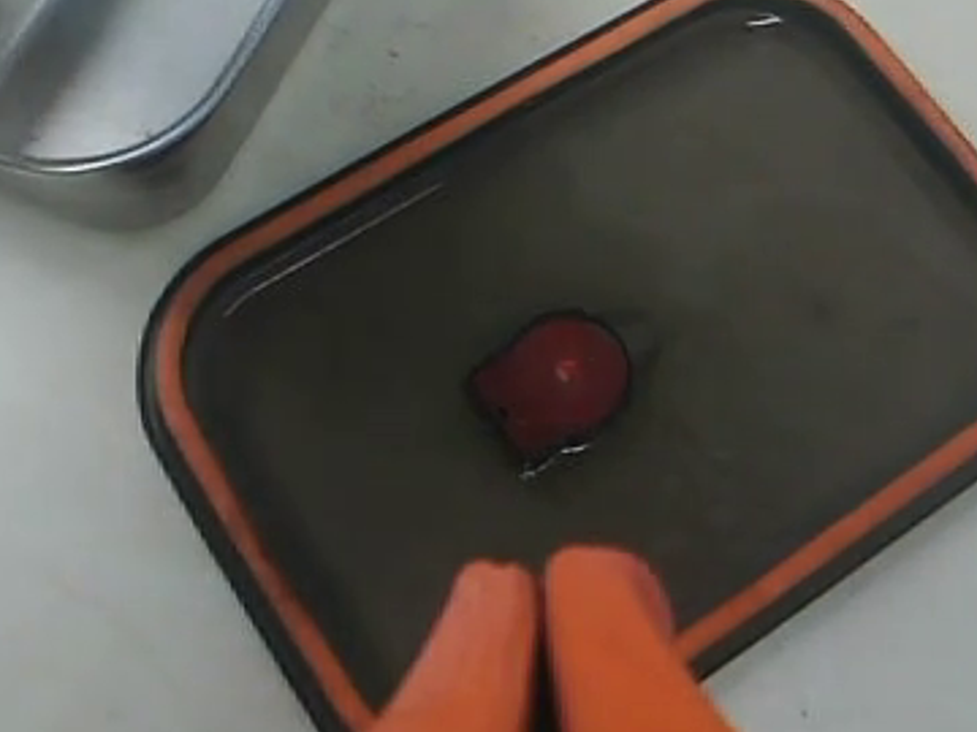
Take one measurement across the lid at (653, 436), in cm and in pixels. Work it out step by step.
Physical span ≈ 15.8 cm
Edge pixels: (466, 105), (762, 629)
Span in the image = √((762 − 466)² + (629 − 105)²) = 602 px
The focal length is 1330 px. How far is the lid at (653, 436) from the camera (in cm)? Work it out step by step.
Distance = focal length × physical span / span in the image = 1330 × 15.8 / 602 = 34.9 cm
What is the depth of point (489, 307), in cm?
35.0
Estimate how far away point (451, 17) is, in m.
0.383
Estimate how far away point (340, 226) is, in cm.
35.4
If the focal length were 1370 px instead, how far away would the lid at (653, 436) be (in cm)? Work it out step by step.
Distance = focal length × physical span / span in the image = 1370 × 15.8 / 602 = 36.0 cm
